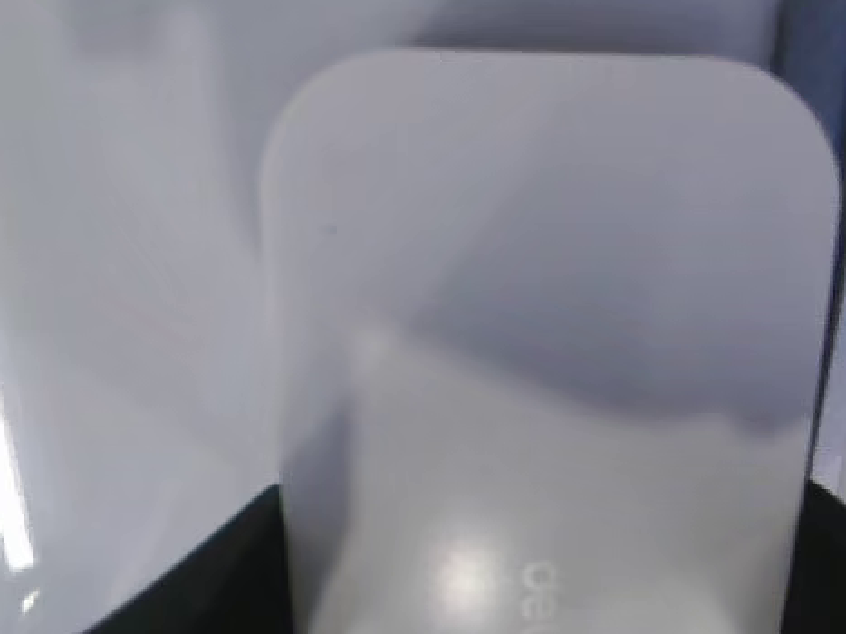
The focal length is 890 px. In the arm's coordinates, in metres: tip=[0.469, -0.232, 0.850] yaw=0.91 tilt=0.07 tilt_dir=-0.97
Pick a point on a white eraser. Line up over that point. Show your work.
White eraser: pixel (540, 274)
Going straight down, the gripper lands at: (535, 537)
Offset right in the image ≈ 0.000 m
Offset up in the image ≈ 0.042 m
Image right, in the arm's axes = (cos(yaw), sin(yaw)) = (cos(0.91), sin(0.91)) = (0.614, 0.790)
Image up, in the arm's axes = (-sin(yaw), cos(yaw)) = (-0.790, 0.614)
Move = offset right * image right + offset up * image up = 0.000 * (0.614, 0.790) + 0.042 * (-0.790, 0.614) = (-0.033, 0.026) m
Goal = tip + move = (0.469, -0.232) + (-0.033, 0.026) = (0.436, -0.206) m
Length of the move = sqrt((-0.033)^2 + 0.026^2) = 0.042 m
Lined up already (within 0.02 m)? 0.042 >= 0.02, so no
